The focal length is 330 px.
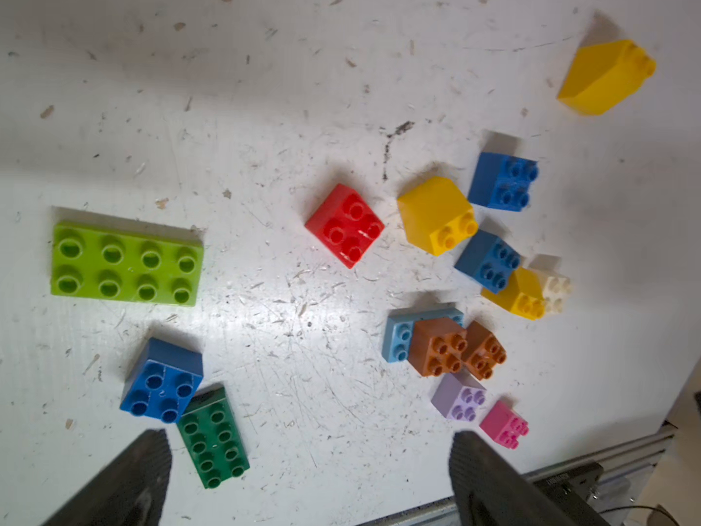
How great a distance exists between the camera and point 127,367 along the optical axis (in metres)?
0.168

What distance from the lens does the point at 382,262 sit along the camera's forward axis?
0.738 ft

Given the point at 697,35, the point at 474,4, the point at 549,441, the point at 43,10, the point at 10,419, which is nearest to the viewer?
the point at 43,10

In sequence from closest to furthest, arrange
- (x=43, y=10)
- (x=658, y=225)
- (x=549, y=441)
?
(x=43, y=10)
(x=658, y=225)
(x=549, y=441)

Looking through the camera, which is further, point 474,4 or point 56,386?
point 474,4

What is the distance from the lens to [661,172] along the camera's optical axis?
0.332 metres

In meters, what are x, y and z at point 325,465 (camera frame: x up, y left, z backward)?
(-0.154, 0.022, -0.266)

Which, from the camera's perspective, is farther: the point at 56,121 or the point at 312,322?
the point at 312,322

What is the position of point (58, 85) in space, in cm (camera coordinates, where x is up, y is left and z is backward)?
(6.8, 11.9, -11.9)

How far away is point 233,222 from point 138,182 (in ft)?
0.158

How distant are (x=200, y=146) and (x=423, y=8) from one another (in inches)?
5.37

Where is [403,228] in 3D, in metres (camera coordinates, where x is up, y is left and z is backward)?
(0.021, -0.033, -0.222)

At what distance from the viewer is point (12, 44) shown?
10.9 cm

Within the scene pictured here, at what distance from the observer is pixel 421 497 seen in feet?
1.133

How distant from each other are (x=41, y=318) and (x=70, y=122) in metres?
0.088

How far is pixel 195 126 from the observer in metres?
0.147

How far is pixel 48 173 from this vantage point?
0.126 m

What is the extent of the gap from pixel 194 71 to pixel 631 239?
0.399 meters

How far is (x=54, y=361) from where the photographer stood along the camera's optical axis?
150 mm

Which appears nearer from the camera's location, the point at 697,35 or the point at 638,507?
the point at 697,35

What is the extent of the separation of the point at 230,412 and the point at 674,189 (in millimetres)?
436

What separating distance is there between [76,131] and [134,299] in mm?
74

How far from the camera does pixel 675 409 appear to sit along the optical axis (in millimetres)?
616
